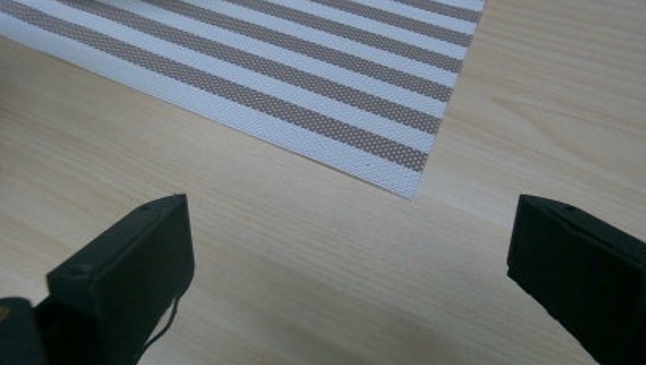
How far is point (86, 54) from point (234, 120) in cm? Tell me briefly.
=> distance from point (86, 54) to point (234, 120) is roughly 9.9 centimeters
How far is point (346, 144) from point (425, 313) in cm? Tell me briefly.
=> distance from point (346, 144) to point (425, 313) is roughly 7.8 centimeters
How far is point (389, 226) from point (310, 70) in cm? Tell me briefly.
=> distance from point (389, 226) to point (310, 70) is roughly 9.5 centimeters
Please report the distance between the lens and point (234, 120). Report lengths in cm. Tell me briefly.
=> Point (234, 120) is at a depth of 16.5 centimeters.
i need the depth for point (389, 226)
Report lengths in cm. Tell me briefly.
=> The camera's distance to point (389, 226) comes out to 14.0 centimeters.
